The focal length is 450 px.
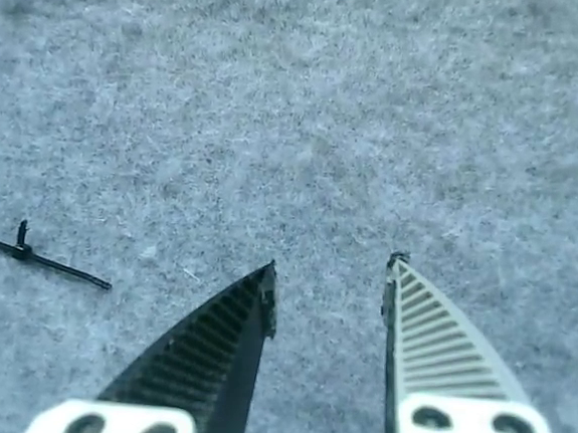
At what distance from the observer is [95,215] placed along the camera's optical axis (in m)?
0.160

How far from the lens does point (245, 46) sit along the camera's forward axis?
6.15 inches

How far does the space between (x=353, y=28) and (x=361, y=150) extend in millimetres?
41

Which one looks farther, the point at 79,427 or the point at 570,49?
the point at 570,49

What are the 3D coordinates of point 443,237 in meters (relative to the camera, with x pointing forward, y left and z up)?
(0.148, -0.050, -0.007)

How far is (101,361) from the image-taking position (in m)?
0.158

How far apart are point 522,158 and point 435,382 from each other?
0.294 feet

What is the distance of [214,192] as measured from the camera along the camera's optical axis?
156mm

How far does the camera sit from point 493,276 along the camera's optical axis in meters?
0.146

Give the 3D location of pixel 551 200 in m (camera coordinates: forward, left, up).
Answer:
(0.145, -0.084, 0.005)

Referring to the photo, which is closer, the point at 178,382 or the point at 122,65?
the point at 178,382

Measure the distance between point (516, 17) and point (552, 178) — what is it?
54mm

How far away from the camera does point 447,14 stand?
0.150 meters

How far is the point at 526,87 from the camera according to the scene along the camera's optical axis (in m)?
0.147

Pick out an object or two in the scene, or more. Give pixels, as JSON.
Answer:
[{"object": "thin black cable tie", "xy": [39, 257]}]

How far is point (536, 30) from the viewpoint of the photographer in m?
0.148

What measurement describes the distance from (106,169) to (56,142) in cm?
2.1
